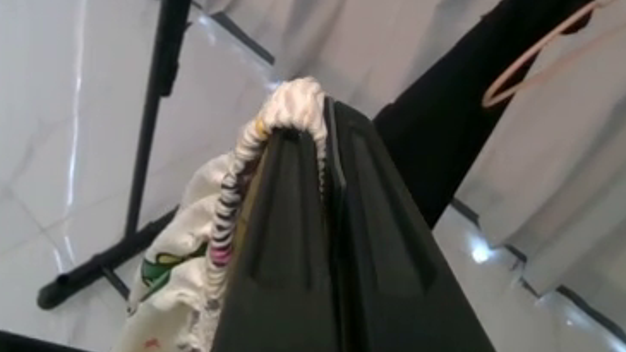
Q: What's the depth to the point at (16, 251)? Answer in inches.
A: roughly 43.5 in
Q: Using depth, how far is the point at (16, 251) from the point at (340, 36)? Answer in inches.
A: roughly 39.7 in
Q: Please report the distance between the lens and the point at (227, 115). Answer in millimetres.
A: roughly 1569 mm
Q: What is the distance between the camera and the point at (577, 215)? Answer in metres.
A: roughly 1.356 m
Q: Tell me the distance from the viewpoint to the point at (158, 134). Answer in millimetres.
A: roughly 1436 mm
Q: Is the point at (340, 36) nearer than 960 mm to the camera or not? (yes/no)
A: no
